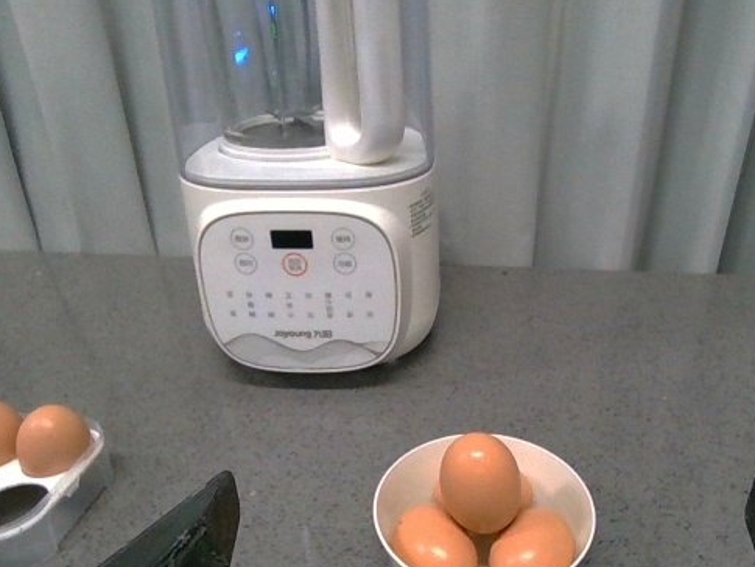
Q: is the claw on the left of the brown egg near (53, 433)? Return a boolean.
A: False
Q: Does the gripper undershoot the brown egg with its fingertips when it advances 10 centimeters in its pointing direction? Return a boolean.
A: True
